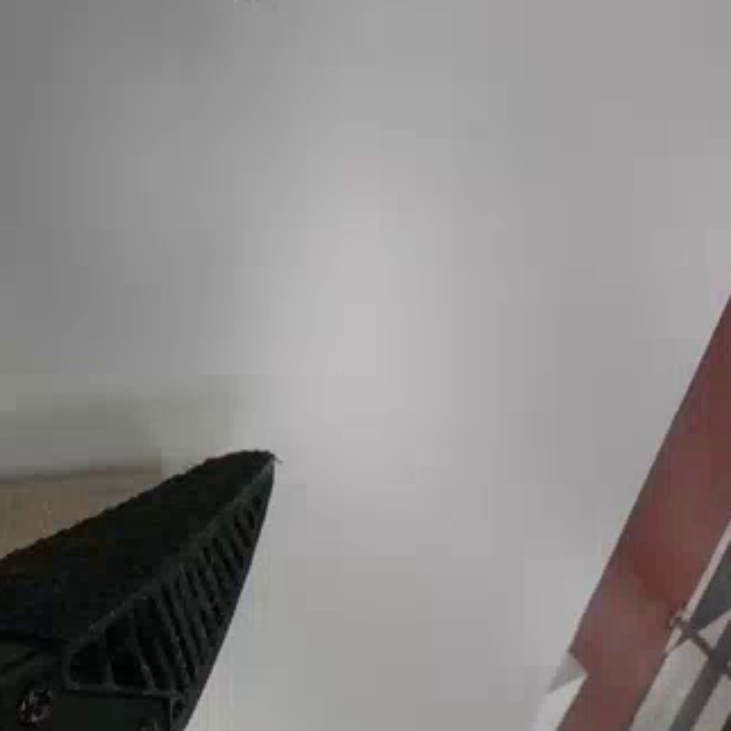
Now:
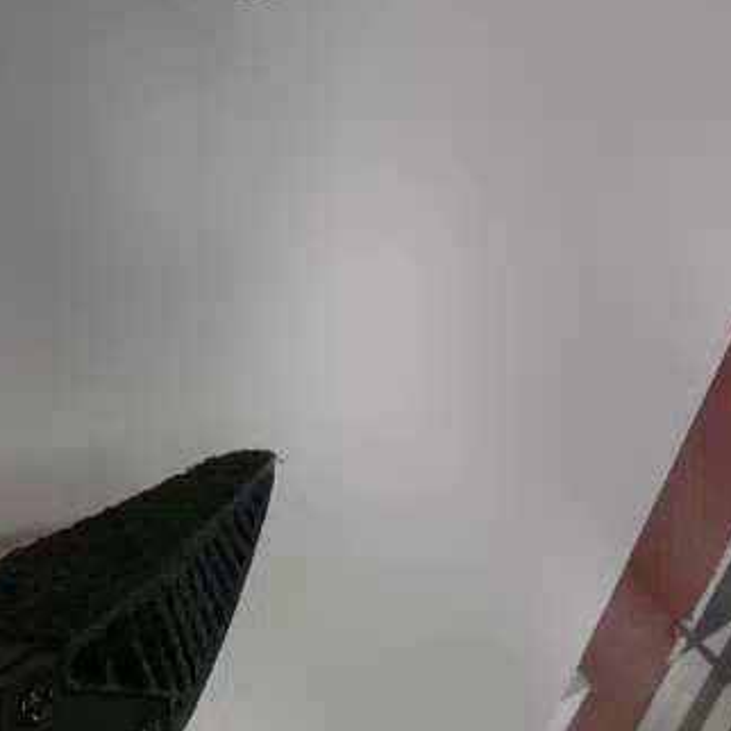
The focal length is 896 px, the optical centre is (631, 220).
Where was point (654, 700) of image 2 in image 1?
[650, 691]
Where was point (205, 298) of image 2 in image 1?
[206, 221]
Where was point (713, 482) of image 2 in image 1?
[708, 472]
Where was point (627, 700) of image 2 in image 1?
[623, 691]
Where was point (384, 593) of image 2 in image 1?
[383, 541]
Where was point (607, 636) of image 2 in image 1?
[602, 626]
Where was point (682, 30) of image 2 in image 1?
out of view
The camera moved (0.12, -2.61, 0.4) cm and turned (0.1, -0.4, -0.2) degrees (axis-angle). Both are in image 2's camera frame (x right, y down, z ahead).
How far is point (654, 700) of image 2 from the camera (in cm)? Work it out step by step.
Same point in image 1: (650, 691)
Lens distortion: small
Corrected for the turn = (650, 691) rotated by (-0.1, 0.4, 0.2) degrees = (655, 693)
Parallax in y = 693 − 700 = -7 px, too small to triangulate
Depth by eye ≈ 403.9 cm
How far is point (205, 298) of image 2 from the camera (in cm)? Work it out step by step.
Same point in image 1: (206, 221)
Lens distortion: small
Corrected for the turn = (206, 221) rotated by (-0.1, 0.4, 0.2) degrees = (214, 221)
Parallax in y = 221 − 298 = -77 px
Pixels from centre = 221 − 220 = 1 px
Depth = (focal length × move down − pixels from centre × move ahead) / parallax = (896 × (-2.61) − 1 × 0.4) / (-77) = (-2338.56 − 0.4) / (-77) = -2338.96 / (-77) = 30.4 cm
